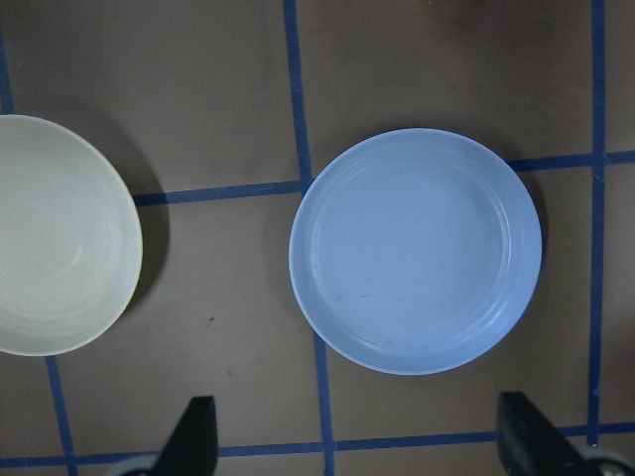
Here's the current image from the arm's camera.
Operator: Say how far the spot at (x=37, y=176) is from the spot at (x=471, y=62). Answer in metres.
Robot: 0.370
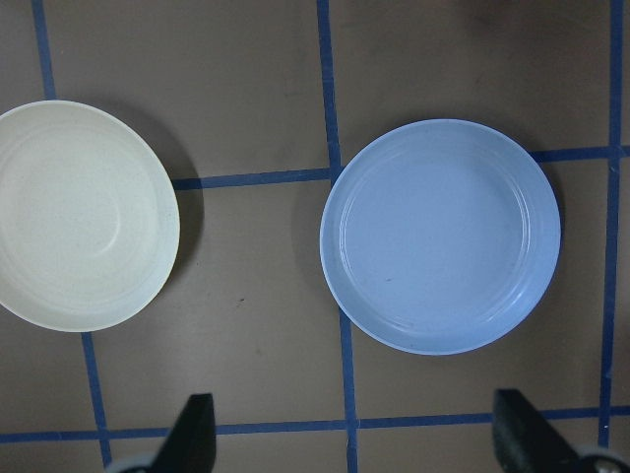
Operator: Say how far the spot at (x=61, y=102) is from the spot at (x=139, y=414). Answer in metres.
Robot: 0.296
